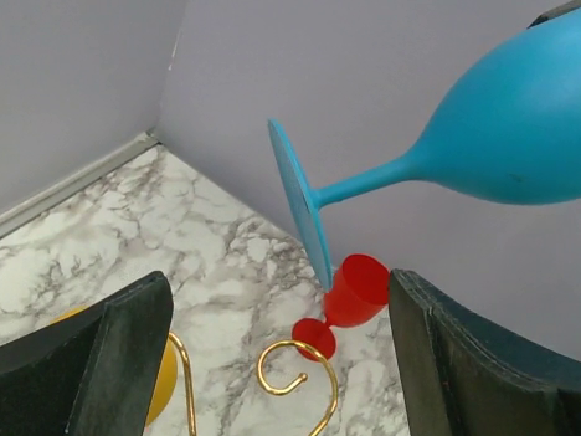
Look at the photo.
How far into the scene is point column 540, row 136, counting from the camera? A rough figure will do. Roughly 18 centimetres
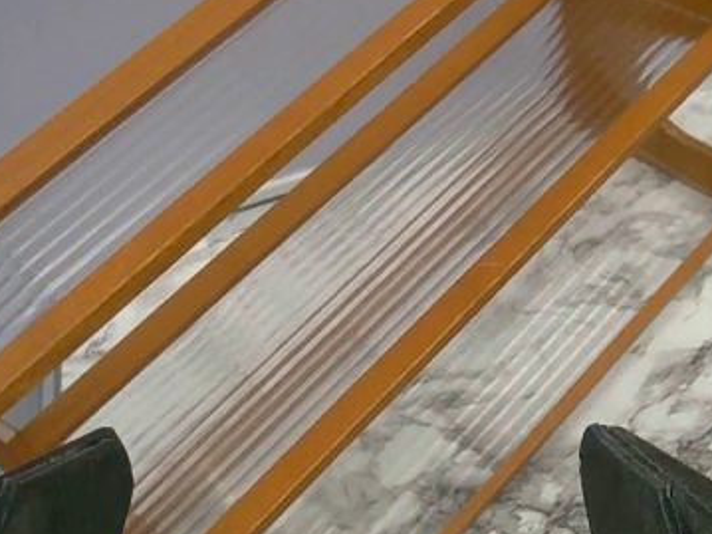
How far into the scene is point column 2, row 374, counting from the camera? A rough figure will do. Roughly 28 centimetres
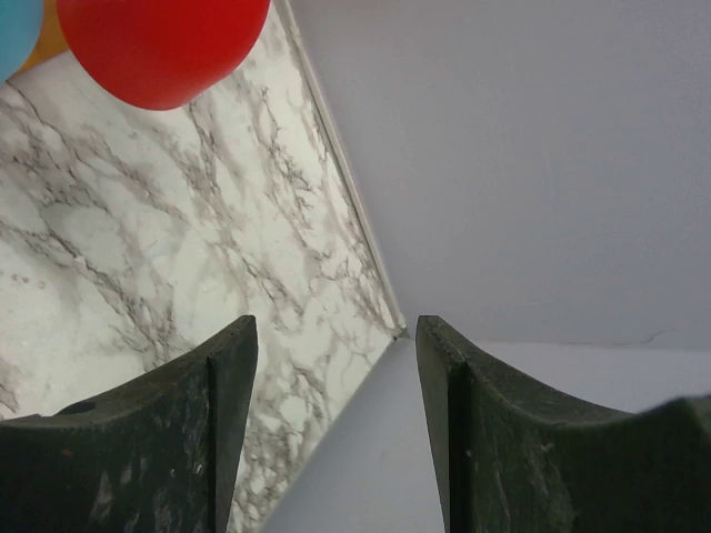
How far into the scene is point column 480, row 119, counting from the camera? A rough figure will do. Roughly 58 centimetres
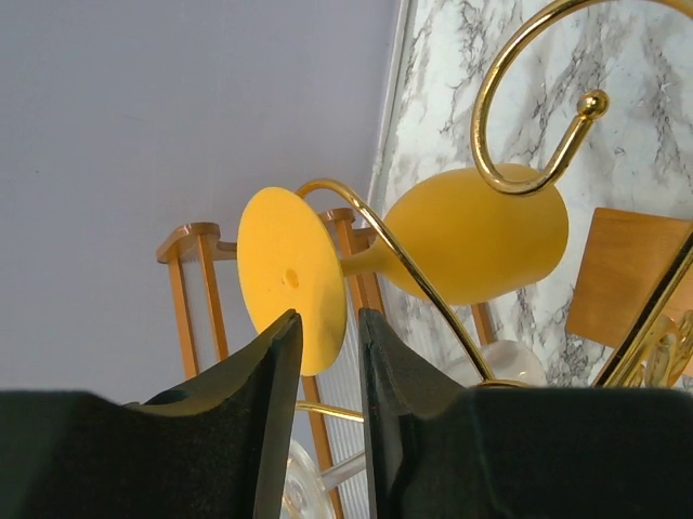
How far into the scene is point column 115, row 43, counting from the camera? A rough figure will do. Roughly 39 centimetres
